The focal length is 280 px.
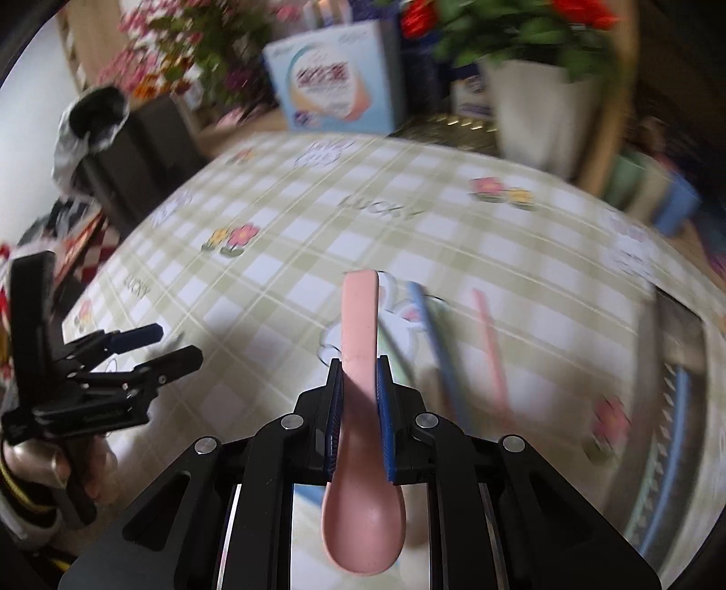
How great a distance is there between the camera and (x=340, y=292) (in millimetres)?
237

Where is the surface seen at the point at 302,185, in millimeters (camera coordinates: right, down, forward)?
(-75, -156, 350)

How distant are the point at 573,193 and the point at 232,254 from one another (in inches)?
16.63

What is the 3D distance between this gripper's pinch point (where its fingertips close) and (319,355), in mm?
84

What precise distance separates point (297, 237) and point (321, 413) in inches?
9.29

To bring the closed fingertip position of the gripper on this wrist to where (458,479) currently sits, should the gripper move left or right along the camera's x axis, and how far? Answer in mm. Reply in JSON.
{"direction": "right", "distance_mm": 22}

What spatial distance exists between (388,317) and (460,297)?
0.200 feet

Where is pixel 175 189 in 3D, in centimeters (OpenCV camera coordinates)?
(-50.3, -31.0, 61.1)

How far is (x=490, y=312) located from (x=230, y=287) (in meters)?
0.241

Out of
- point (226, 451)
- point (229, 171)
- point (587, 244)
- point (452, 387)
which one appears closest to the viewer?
point (226, 451)

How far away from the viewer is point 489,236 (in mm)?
249

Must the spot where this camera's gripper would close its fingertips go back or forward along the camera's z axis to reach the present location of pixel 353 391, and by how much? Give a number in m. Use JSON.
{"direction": "back", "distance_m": 0.020}

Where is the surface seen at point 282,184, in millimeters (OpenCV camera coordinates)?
(-107, -164, 361)

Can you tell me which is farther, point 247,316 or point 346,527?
point 247,316

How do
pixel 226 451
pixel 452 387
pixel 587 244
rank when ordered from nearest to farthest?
pixel 226 451
pixel 452 387
pixel 587 244

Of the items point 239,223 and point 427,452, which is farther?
point 239,223

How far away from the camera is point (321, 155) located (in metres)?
0.396

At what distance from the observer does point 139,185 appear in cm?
51.1

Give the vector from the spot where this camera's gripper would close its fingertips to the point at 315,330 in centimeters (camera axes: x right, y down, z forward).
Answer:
(-3.5, -1.4, 9.1)

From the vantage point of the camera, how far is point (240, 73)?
0.633 meters

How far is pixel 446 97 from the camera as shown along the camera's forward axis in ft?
1.563

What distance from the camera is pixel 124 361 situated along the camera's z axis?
233mm

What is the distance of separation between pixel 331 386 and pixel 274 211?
0.936 ft

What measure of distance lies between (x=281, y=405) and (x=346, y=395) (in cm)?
10.2

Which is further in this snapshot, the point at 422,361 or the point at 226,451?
the point at 422,361

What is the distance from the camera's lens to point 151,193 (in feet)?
1.805

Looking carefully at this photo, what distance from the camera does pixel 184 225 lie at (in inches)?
14.14
